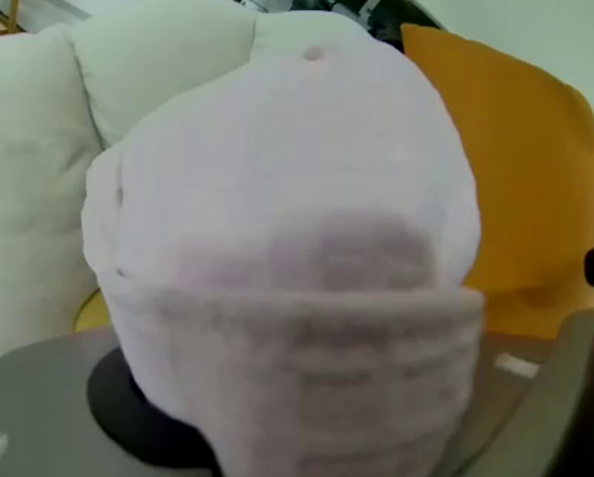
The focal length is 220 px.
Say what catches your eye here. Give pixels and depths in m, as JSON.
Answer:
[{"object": "cloth", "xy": [296, 262], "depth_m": 0.052}]

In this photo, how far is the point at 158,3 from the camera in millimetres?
143

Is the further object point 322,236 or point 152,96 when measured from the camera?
point 152,96

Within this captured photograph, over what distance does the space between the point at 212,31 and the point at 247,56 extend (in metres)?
0.060

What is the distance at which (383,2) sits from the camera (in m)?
0.544

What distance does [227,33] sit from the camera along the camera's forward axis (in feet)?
0.672

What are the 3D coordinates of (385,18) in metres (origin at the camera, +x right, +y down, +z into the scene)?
(0.388, -0.847, 0.601)

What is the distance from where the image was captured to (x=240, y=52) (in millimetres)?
228

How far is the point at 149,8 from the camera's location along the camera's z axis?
0.462 ft

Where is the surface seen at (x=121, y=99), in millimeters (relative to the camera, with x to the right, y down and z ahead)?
(-197, -150, 172)

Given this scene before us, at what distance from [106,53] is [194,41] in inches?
4.26

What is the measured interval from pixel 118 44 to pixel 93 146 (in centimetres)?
12.4

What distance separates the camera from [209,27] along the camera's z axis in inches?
7.42

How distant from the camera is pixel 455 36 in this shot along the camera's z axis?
0.209 metres

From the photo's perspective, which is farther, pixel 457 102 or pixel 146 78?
pixel 457 102

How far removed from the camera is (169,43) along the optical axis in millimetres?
173

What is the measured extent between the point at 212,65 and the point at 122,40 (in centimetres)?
11.6
